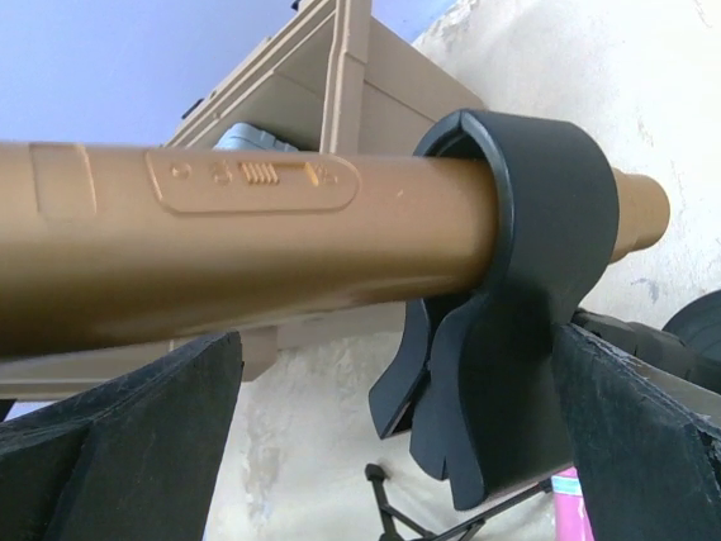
- the point at x=232, y=207-the point at x=413, y=81 closer to camera: The point at x=232, y=207.
- depth of the gold microphone near x=193, y=240: 3.8 inches.
- sensor-to-point at x=112, y=261 distance: 3.6 inches.
- nearest to cam (the point at x=684, y=445|the point at x=651, y=72): The point at x=684, y=445.
- the point at x=214, y=55 distance to camera: 25.5 inches.
- range the point at x=413, y=81 to the gold microphone near x=193, y=240: 13.6 inches.
